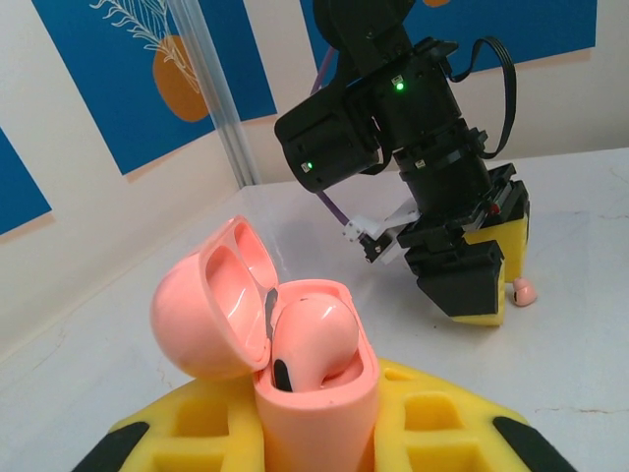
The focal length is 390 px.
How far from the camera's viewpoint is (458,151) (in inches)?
10.39

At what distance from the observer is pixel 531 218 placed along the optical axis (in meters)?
0.420

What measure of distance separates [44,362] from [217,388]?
47.8 cm

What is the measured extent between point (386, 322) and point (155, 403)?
291 millimetres

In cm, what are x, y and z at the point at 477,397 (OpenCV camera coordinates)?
(2.8, 2.9, 6.8)

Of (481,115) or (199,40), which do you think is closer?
(481,115)

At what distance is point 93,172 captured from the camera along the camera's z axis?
1.950ft

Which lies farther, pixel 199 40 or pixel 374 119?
pixel 199 40

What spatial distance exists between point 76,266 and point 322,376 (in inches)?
24.18

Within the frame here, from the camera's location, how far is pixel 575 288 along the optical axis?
0.312 metres

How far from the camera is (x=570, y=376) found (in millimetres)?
246

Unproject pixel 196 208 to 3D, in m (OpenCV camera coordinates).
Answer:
(-0.238, -0.049, 0.768)

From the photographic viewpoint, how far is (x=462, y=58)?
59.1 cm

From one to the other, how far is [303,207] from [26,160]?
39.3 cm

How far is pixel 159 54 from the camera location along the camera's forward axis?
70.3 cm

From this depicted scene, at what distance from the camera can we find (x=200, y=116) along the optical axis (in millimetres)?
785

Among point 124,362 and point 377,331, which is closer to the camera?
point 377,331

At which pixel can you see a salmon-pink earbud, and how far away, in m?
[314, 335], 0.066 m

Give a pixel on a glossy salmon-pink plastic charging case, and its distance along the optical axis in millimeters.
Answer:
(319, 398), 58 millimeters
